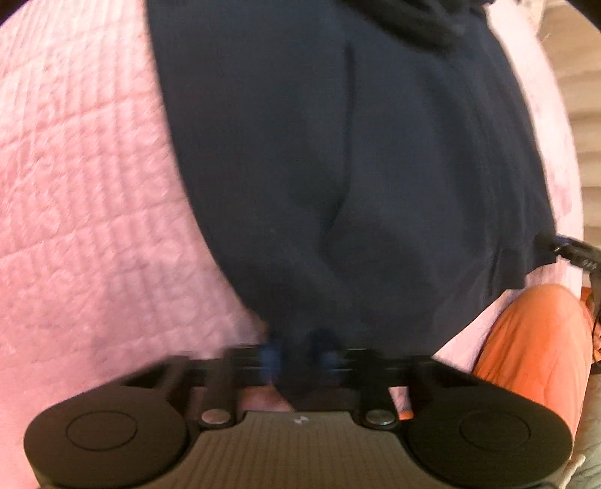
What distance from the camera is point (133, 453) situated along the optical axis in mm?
41

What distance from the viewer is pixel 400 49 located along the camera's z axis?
0.590ft

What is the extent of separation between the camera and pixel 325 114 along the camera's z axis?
0.149 meters

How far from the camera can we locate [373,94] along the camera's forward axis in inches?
6.43

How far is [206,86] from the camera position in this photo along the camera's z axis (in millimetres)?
121

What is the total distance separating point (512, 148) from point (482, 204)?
133mm

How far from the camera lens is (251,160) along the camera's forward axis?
14.0 cm

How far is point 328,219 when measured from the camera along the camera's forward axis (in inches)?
6.30

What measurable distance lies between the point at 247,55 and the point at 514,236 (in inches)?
12.86

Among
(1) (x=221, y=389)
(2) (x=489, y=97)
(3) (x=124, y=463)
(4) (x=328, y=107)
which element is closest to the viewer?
(3) (x=124, y=463)

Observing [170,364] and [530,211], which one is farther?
[530,211]

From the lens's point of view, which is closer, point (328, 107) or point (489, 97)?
point (328, 107)

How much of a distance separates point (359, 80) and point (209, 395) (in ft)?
0.641

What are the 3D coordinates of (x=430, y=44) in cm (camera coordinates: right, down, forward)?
(13.6, -22.6, 19.7)

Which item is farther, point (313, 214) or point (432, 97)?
point (432, 97)

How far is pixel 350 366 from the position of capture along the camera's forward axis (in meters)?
0.101

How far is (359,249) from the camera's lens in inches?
6.66

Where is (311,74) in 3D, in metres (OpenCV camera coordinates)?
(0.007, -0.115, 0.142)

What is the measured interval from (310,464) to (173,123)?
159mm

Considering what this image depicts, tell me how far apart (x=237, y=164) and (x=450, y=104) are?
0.209 meters

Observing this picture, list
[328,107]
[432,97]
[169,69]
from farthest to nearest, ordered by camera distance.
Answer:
[432,97] > [328,107] > [169,69]

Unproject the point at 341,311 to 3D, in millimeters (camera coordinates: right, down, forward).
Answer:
(26, 29, 170)

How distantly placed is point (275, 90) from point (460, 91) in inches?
8.11
